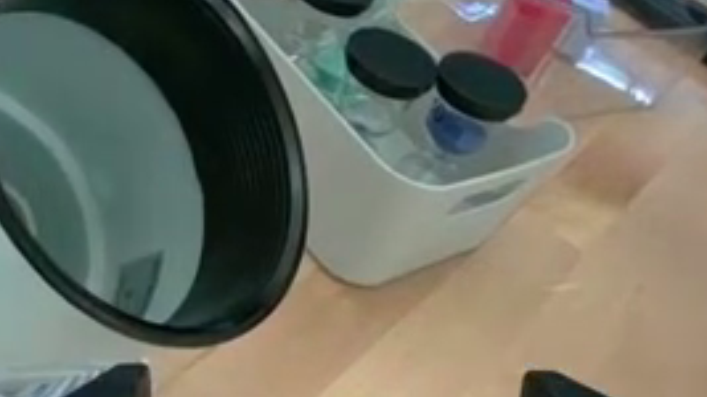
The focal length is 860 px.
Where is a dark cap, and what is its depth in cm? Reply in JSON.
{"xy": [387, 62], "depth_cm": 40.2}
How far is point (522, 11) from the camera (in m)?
0.610
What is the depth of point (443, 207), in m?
0.400
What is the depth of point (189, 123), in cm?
26.8
